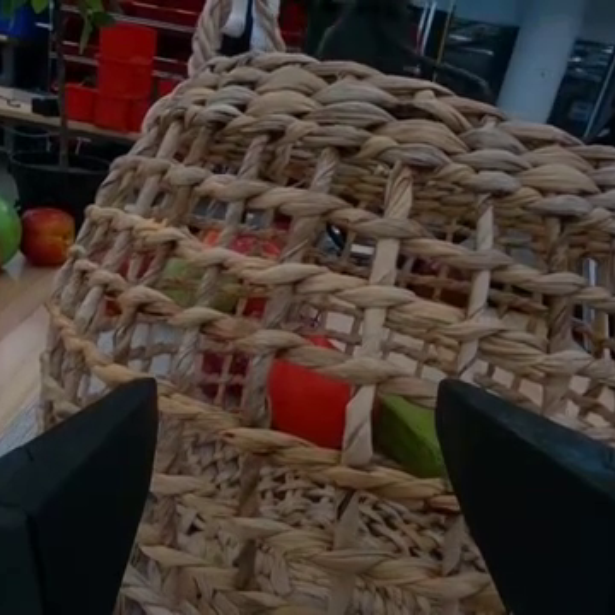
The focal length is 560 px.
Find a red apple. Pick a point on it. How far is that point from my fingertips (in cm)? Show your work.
Where the fingertips would meet: at (308, 409), depth ≈ 11.0 cm
Red apple: at (45, 222), depth ≈ 60.3 cm
Ahead = object depth - fingertip depth = 60.3 - 11.0 = 49.3 cm
Right of the fingertips ≈ -24.2 cm
Down from the fingertips ≈ -11.7 cm
Distance = sqrt(ahead^2 + right^2 + down^2) = sqrt(49.3^2 + (-24.2)^2 + (-11.7)^2) = 56.2 cm
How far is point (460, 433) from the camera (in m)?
0.097
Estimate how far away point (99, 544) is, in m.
0.077
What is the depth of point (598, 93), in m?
4.343
